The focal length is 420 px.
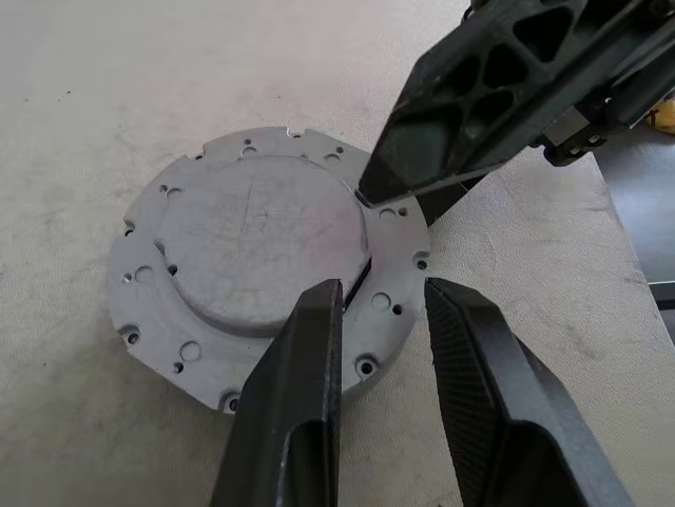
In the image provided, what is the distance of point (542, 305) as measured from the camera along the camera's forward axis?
16.1 cm

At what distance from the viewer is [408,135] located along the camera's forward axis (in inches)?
3.35

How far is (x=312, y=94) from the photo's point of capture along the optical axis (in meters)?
0.224

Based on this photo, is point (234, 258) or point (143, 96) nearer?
point (234, 258)

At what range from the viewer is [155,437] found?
0.128m

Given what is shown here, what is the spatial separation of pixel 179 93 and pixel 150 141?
4.0 cm

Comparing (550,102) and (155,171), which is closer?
(550,102)

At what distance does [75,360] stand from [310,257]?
3.58 inches

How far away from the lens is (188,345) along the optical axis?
0.122 meters

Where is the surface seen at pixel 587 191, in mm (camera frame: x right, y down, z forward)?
(118, -31, 197)

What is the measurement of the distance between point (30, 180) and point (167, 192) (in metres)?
0.076

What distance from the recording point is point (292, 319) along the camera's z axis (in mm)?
87

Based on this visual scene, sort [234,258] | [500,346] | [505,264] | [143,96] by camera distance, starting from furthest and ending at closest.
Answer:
[143,96] → [505,264] → [234,258] → [500,346]

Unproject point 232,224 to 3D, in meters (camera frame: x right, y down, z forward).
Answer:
(-0.034, -0.010, 0.134)

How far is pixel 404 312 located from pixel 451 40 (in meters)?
0.073

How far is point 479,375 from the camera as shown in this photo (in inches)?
2.63

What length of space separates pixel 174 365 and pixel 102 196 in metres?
0.091

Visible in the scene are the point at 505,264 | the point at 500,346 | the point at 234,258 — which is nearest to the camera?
the point at 500,346

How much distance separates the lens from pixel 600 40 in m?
0.075

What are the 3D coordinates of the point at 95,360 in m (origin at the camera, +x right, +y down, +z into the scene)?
(-0.084, 0.036, 0.141)

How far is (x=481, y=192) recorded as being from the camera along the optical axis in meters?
0.192

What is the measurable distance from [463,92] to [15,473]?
0.534 feet
